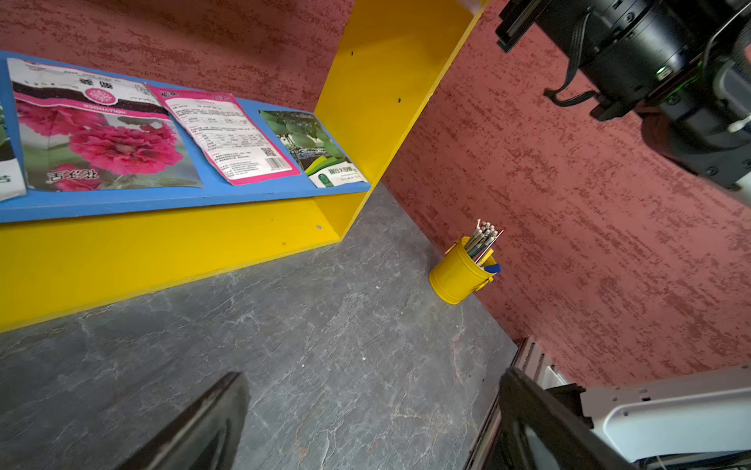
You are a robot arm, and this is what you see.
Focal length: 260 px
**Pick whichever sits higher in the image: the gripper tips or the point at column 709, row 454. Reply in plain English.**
In the image, the gripper tips appear higher than the point at column 709, row 454.

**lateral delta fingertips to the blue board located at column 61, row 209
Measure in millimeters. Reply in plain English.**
The lateral move that lines the hand up with the blue board located at column 61, row 209 is 230 mm left.

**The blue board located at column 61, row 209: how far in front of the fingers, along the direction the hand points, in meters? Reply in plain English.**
Projected onto the approach axis, the distance from the fingertips to the blue board located at column 61, row 209 comes to 0.12 m.

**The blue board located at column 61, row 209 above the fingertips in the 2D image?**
Yes.

